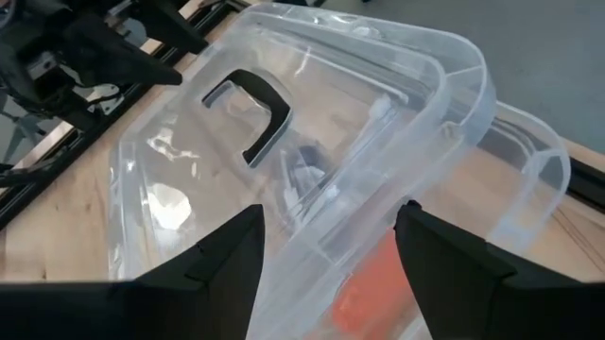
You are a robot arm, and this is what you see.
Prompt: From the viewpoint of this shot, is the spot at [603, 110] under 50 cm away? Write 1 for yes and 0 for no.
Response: 0

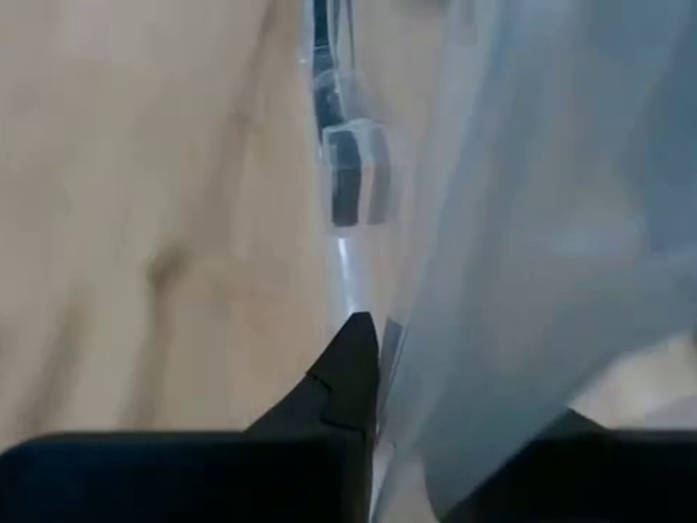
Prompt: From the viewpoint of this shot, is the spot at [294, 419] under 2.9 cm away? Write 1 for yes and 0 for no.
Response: 0

